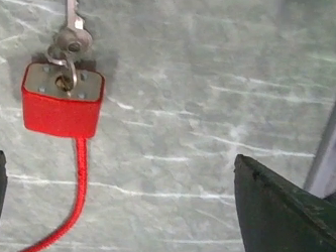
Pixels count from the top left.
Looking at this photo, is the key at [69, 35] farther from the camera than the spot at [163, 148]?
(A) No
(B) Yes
(A)

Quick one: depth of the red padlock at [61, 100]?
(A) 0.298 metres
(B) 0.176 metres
(B)

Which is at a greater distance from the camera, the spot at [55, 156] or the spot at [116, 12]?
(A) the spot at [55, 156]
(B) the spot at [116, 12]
(A)

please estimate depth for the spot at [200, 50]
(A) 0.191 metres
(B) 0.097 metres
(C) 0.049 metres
(A)

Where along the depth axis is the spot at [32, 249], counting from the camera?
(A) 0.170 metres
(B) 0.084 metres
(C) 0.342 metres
(C)

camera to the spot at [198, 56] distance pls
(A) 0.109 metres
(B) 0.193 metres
(B)

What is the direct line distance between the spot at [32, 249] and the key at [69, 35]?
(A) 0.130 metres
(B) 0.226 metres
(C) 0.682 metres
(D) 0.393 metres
(B)

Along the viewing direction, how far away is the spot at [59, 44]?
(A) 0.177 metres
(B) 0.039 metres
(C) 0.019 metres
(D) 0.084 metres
(A)

